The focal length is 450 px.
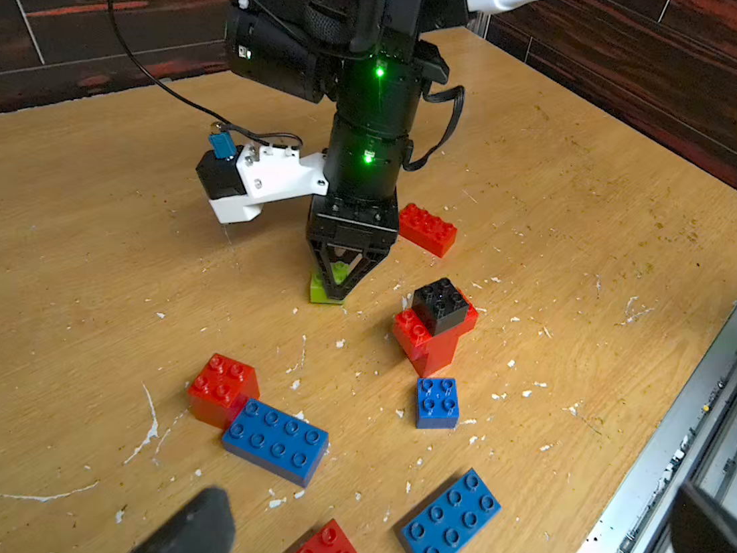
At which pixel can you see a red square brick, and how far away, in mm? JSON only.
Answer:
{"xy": [222, 385], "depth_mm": 330}

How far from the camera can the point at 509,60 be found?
80.9 cm

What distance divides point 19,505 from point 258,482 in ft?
0.448

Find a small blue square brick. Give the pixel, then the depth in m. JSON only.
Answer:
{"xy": [436, 402], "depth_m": 0.350}

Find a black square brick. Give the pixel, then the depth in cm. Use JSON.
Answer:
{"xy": [439, 305], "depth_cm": 33.4}

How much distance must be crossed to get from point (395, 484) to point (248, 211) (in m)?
0.219

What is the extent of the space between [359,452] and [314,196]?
0.181 meters

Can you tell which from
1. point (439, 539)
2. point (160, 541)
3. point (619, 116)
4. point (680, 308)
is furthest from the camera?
point (619, 116)

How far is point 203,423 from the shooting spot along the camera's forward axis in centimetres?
35.4

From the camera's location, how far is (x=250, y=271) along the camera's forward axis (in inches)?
17.51

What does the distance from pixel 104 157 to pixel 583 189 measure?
57.7 cm

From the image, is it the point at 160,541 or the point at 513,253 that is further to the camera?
the point at 513,253

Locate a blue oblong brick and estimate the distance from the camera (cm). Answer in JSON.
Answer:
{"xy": [274, 439], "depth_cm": 32.8}

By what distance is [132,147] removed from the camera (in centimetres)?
54.7

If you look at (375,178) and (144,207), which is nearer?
(375,178)

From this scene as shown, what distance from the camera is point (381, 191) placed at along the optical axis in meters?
0.337

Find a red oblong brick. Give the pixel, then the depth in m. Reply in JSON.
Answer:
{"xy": [428, 227], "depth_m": 0.474}

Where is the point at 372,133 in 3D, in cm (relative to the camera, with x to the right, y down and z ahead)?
(0.5, -9.2, 30.7)

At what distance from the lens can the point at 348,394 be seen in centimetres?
37.2

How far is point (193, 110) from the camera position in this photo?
60.3cm

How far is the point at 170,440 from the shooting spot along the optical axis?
34.6cm

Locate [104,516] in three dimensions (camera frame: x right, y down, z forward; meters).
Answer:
(-0.159, 0.137, 0.315)
